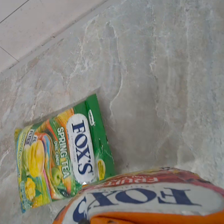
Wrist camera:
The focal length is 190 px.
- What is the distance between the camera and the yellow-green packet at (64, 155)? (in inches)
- 10.8 inches
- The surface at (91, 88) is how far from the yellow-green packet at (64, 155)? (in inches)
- 4.5 inches
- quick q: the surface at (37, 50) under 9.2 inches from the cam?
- nope
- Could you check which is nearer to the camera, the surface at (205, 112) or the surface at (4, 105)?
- the surface at (205, 112)
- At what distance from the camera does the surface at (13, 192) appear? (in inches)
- 12.3 inches
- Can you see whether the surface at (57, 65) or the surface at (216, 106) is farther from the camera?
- the surface at (57, 65)
